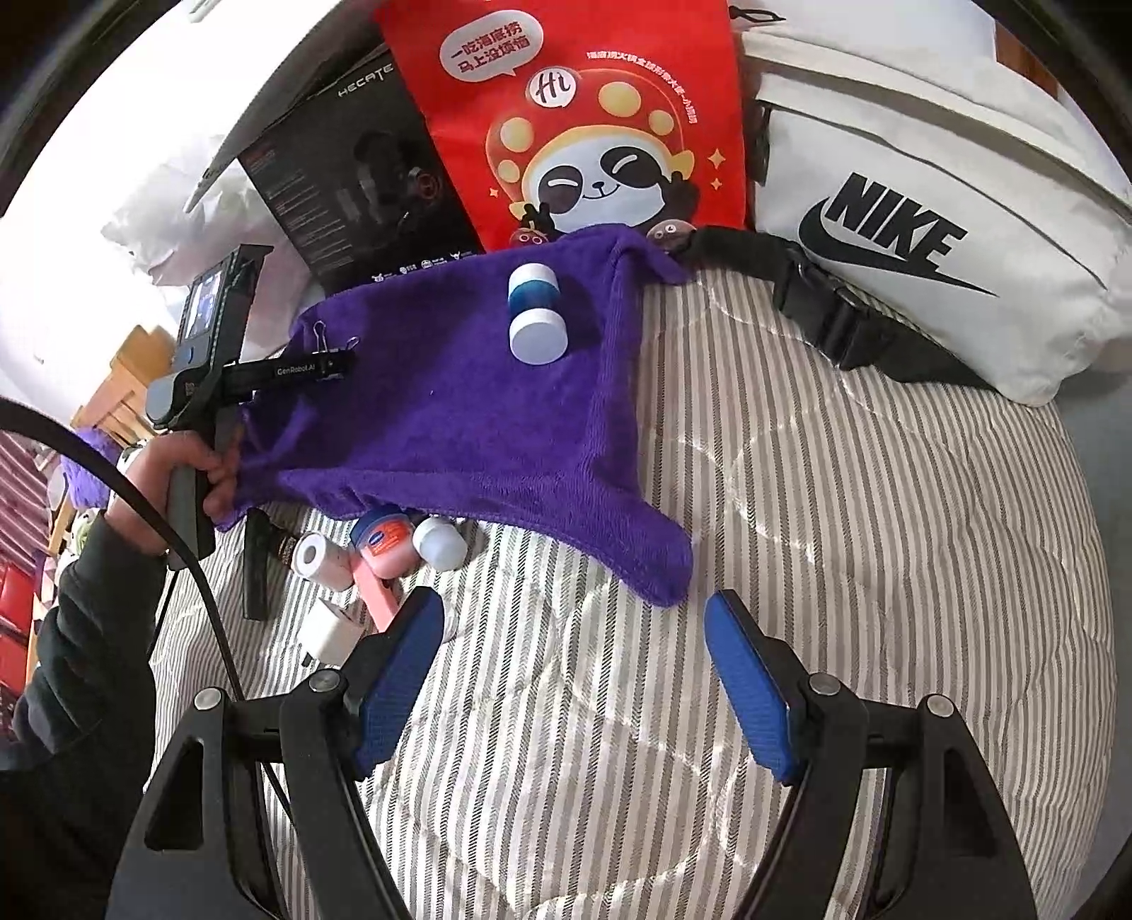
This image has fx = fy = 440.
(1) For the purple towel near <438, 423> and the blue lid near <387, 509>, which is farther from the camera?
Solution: Comparing the blue lid near <387, 509> and the purple towel near <438, 423>, the more distant object is the purple towel.
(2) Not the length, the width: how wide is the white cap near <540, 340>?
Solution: The white cap near <540, 340> is roughly 35 mm across.
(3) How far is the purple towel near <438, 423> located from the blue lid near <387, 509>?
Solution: The straight-line distance between the purple towel near <438, 423> and the blue lid near <387, 509> is 70 mm.
